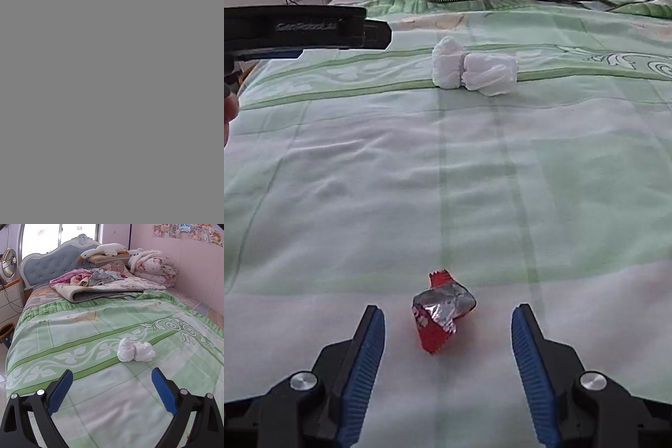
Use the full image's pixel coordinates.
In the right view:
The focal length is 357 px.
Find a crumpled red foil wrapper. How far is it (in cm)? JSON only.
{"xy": [442, 311], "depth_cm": 14.6}
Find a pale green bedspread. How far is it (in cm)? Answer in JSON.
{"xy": [621, 207], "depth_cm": 19.6}
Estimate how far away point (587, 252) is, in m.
0.178
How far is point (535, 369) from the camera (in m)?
0.089
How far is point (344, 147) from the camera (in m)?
0.263
